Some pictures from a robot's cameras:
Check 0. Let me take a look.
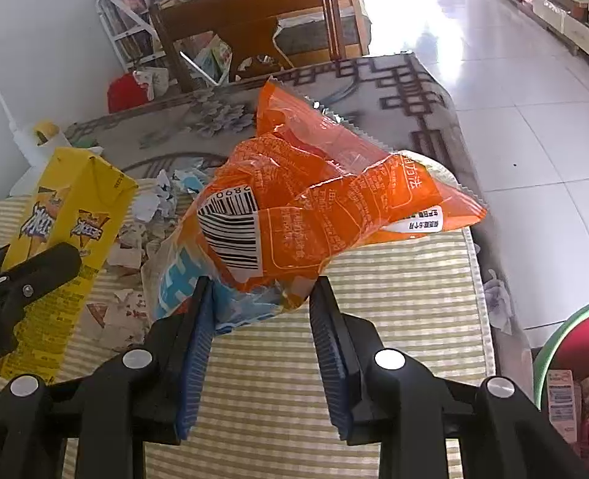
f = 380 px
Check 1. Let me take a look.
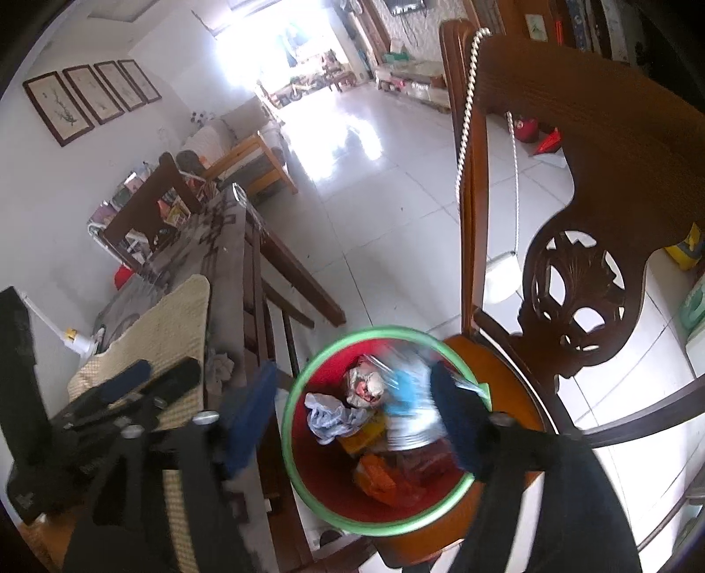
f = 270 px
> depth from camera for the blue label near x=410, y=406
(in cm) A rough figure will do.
33 cm
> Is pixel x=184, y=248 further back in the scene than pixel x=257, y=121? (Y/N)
N
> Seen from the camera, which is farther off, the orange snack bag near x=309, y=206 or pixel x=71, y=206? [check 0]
pixel x=71, y=206
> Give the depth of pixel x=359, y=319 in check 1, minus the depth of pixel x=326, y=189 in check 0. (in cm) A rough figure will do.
107 cm
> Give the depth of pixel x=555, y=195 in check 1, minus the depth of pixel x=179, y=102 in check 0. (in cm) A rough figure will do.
34 cm
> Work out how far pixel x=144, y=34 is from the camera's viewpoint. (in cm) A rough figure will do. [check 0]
104 cm
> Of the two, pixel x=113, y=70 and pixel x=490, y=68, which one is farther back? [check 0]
pixel x=490, y=68
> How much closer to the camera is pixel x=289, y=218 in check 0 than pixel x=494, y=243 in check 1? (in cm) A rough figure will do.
99 cm
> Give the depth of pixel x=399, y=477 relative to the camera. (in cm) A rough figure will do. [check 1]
29 cm
